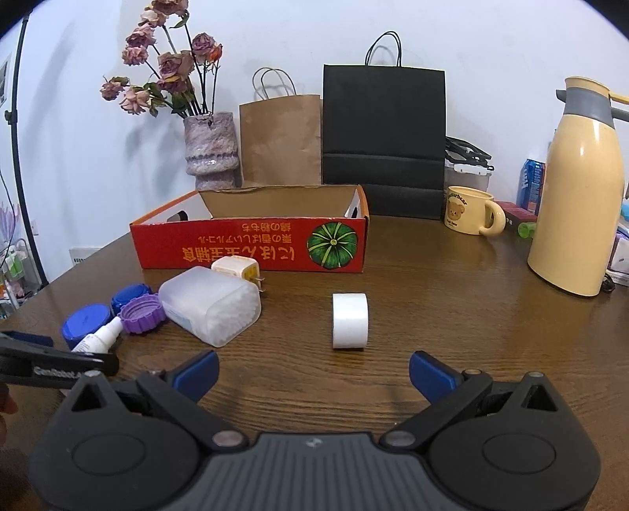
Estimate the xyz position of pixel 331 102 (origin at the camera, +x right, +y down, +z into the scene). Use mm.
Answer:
(32, -367, 506)

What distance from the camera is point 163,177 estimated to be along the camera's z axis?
75.9 cm

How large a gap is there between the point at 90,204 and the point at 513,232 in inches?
53.51

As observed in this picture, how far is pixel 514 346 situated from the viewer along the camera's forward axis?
0.223 metres

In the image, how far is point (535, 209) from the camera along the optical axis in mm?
555

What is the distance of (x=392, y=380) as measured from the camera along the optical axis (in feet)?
0.668

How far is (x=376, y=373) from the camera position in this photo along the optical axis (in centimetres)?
21.1

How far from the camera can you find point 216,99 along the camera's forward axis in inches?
24.63

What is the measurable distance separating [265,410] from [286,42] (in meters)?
0.758

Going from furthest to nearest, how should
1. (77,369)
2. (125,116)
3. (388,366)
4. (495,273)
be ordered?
(125,116) > (495,273) > (388,366) > (77,369)

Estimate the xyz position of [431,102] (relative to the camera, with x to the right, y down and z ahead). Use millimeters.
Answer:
(227, -358, 462)

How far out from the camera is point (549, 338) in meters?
0.225

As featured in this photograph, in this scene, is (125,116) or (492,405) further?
(125,116)

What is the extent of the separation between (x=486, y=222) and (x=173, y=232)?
526mm

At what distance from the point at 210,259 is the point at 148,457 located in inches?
13.53

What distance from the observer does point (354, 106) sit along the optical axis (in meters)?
0.503

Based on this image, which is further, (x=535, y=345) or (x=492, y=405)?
(x=535, y=345)

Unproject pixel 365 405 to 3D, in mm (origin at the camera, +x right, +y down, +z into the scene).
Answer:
(34, 83, 185)

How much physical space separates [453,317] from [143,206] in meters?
0.943

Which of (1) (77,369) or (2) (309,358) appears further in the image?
(2) (309,358)

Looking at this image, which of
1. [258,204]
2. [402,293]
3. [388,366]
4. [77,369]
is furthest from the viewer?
[258,204]

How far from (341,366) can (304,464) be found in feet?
0.577

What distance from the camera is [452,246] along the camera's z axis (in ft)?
1.440
